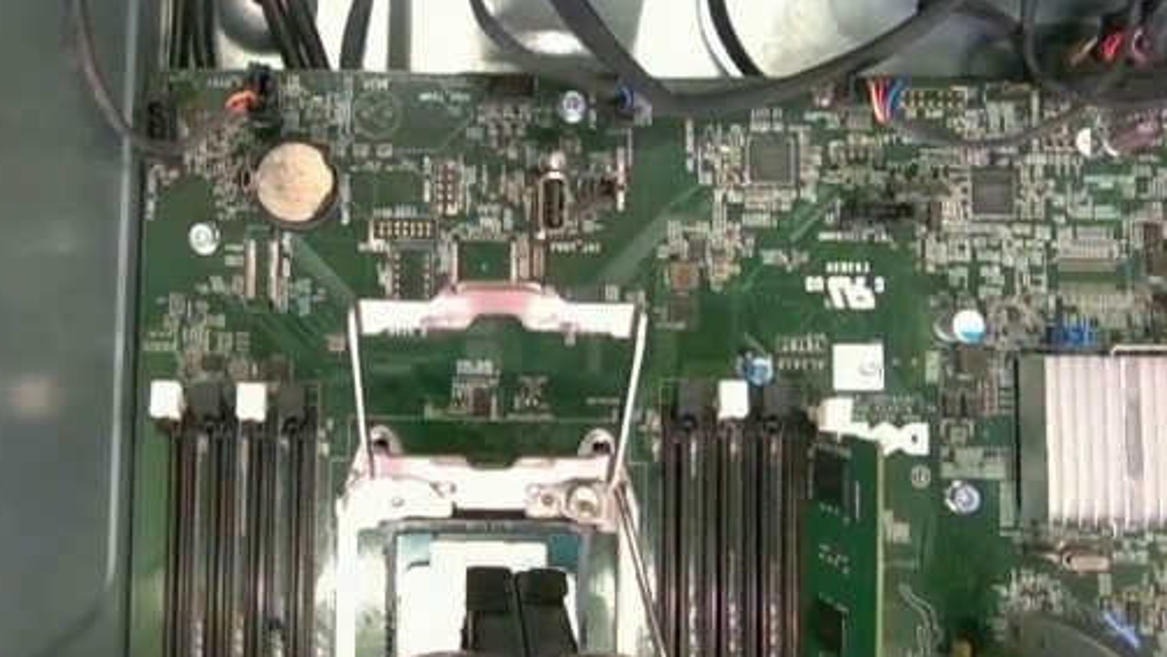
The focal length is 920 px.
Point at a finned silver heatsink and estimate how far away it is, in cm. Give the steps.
Location: (1112, 426)
Edges: (1112, 356), (1112, 528)
Size in pixels = 528 − 356 = 172 px
Actual size ≈ 4.2 cm
Distance from the camera = focal length × actual size / size in pixels = 920 × 4.2 / 172 = 22.5 cm
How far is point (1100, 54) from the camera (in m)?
0.234
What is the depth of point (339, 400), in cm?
23.5
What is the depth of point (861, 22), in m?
0.254
